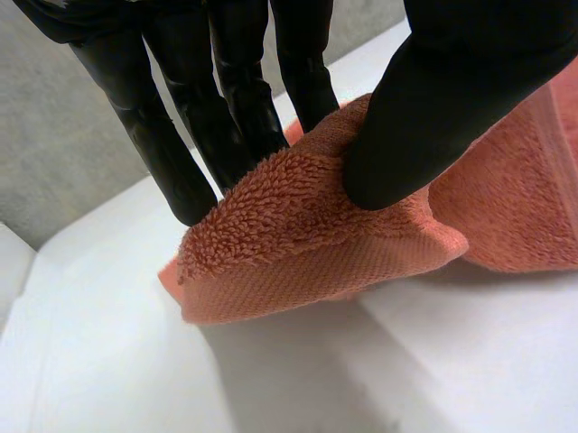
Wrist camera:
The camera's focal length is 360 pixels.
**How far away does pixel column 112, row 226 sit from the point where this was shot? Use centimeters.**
52.9

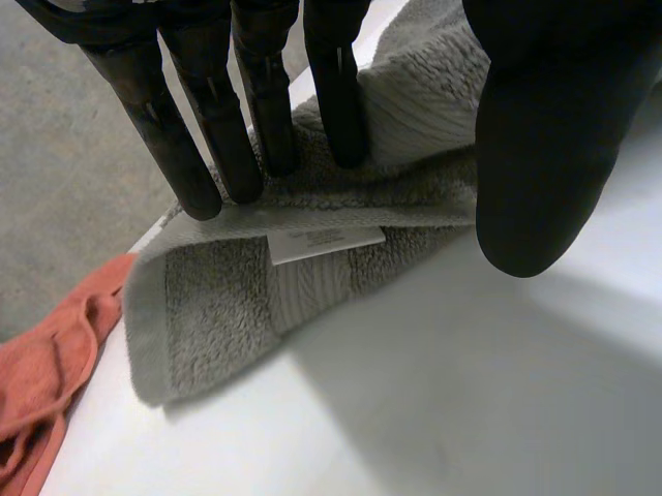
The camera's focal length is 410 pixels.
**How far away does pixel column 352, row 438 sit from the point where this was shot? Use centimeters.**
13.6

